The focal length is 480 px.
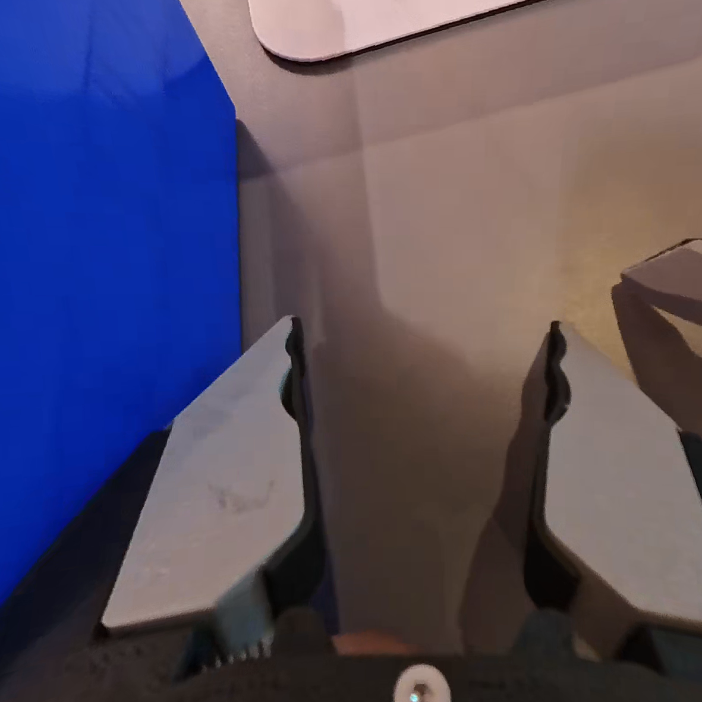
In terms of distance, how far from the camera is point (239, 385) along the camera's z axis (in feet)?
0.347

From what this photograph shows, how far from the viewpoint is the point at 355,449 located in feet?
0.503

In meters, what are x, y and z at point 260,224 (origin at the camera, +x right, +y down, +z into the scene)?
(-0.032, -0.047, 0.188)

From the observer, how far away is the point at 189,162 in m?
0.152

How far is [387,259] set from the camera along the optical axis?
170 mm

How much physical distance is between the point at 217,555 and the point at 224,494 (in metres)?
0.011

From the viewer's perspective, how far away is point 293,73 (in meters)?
0.206

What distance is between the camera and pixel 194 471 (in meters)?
0.086

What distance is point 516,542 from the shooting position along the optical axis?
0.131 m

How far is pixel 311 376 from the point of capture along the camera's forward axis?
16.5 centimetres

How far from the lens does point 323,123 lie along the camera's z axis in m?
0.194

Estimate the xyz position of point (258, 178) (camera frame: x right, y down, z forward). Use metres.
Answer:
(-0.034, -0.066, 0.195)

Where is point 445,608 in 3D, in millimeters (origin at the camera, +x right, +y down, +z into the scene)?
(27, 74, 132)

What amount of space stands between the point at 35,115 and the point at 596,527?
0.370 ft
